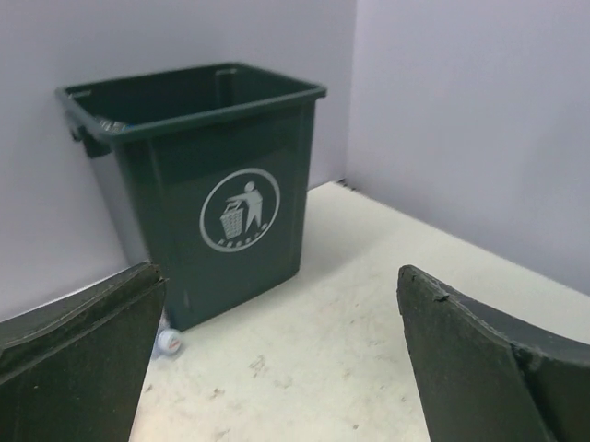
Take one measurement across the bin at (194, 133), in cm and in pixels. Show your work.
Actual span ≈ 40.8 cm
Edge pixels: (180, 70), (277, 285)
Span in the image = √((277 - 180)² + (285 - 70)²) = 236 px
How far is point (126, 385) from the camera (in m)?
0.116
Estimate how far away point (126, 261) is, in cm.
74.5
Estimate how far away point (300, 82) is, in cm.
60.0
